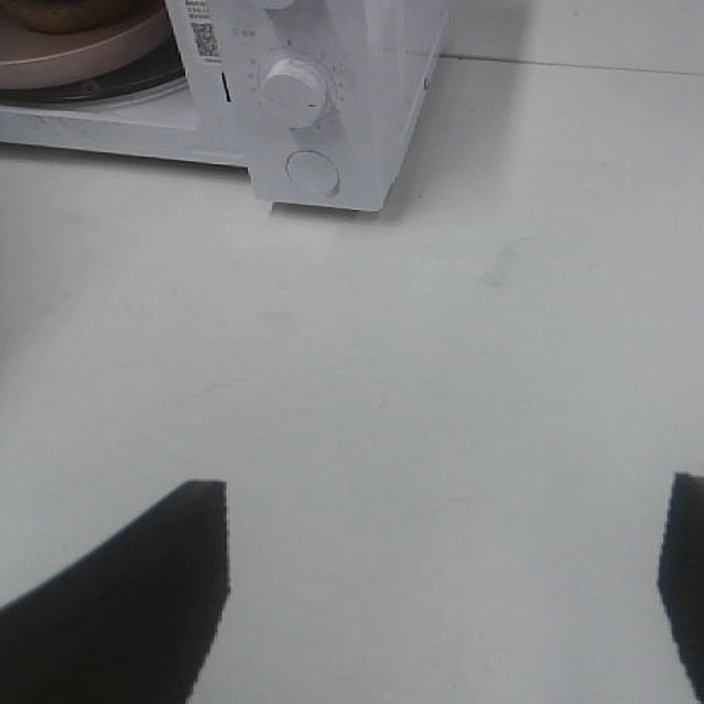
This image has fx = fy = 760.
Q: In 3D, how far are the fingertips from the microwave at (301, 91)? [centimeters] Just the number.
A: 38.3
